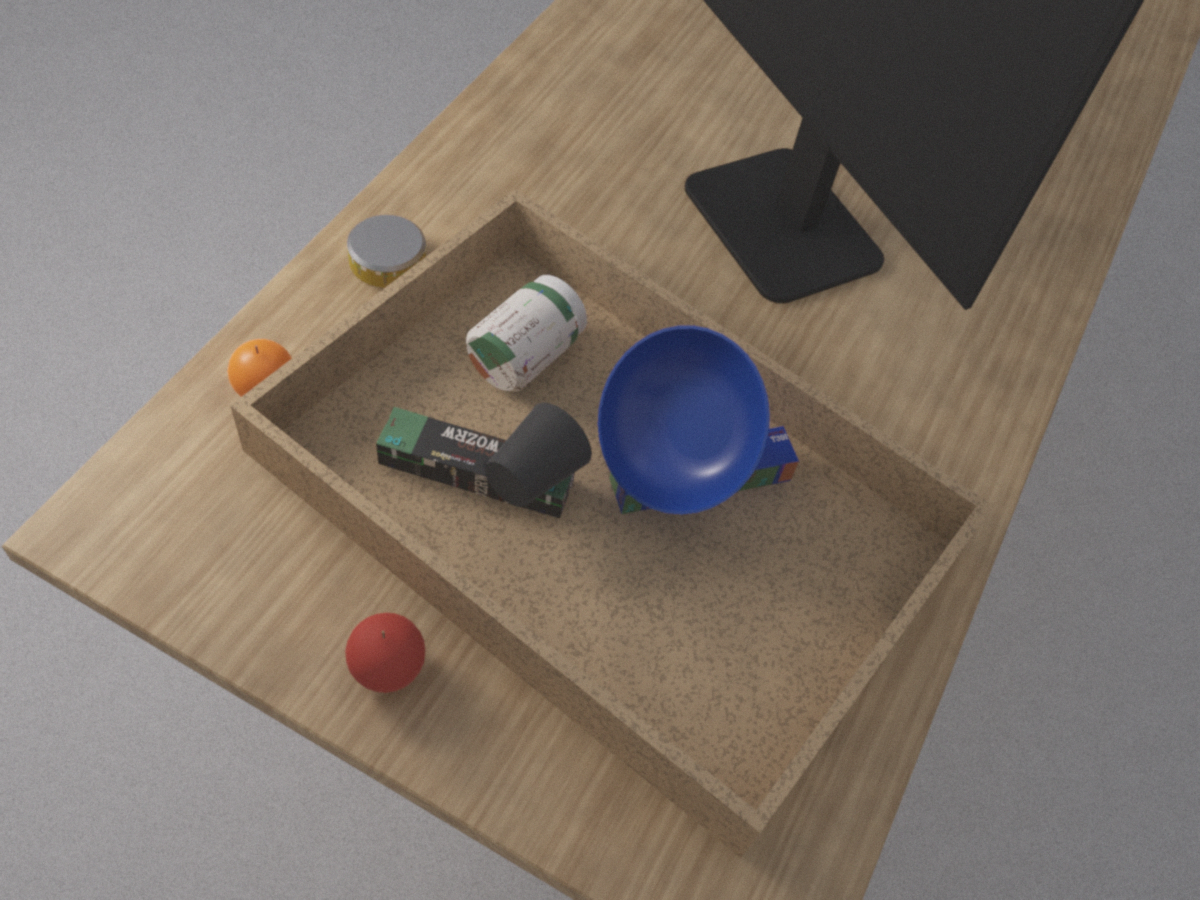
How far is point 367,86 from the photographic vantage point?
2489 mm

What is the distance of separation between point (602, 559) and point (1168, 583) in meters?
1.338

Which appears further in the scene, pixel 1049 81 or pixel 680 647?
pixel 680 647

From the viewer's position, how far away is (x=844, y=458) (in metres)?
1.162

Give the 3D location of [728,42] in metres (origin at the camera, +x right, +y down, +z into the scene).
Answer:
(0.175, -0.555, 1.560)

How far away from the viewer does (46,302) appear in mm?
2075

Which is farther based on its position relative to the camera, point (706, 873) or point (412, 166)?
point (412, 166)

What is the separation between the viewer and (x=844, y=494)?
116.0cm

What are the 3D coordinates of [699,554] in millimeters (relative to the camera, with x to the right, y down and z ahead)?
(96, 101, 1104)

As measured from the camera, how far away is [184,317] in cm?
208.8

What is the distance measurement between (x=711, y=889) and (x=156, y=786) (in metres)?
1.001

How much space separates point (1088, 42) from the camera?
886 mm

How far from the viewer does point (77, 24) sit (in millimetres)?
2504

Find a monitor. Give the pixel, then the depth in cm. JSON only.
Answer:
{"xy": [903, 130], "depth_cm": 111.3}

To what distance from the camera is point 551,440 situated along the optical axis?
1032mm

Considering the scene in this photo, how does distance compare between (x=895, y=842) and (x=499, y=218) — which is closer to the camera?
(x=499, y=218)

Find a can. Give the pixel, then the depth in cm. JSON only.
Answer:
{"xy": [384, 249], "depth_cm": 123.8}

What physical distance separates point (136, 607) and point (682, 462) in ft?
1.688

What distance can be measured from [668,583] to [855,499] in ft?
0.727
